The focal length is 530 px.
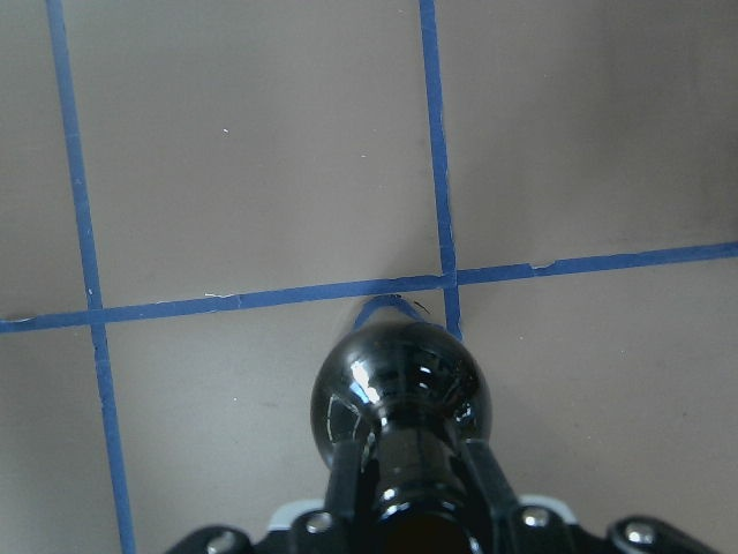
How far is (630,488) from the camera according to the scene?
370 millimetres

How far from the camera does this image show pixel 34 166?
1.173 ft

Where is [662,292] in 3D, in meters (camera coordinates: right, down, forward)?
(0.194, 0.013, 0.360)

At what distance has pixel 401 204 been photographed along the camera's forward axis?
0.357m

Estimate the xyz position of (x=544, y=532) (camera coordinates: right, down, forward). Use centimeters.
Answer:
(3.4, 5.2, 10.8)

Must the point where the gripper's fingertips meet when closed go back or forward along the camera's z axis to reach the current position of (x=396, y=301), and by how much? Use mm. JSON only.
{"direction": "forward", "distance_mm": 195}

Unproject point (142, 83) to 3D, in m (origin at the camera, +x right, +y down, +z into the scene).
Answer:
(-0.155, -0.126, 0.353)

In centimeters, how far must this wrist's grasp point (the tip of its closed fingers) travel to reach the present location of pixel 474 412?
4.9

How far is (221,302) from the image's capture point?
0.363 metres

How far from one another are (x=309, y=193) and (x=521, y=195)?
5.58 inches

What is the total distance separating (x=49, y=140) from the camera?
0.356 m

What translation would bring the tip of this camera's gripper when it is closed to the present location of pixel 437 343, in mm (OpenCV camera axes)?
(13, -33, 45)

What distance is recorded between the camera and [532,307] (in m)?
0.361

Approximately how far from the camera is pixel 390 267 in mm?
360

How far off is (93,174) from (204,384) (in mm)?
160

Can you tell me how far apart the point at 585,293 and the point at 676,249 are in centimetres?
6.7

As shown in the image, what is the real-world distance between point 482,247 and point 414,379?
18.7 centimetres

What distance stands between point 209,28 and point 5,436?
31.6 centimetres

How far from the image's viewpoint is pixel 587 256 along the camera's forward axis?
35.8cm

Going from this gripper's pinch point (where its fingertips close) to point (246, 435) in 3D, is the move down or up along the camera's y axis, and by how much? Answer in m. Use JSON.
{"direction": "down", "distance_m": 0.053}

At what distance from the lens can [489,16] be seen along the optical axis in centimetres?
34.7

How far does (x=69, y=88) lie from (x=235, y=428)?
255 millimetres
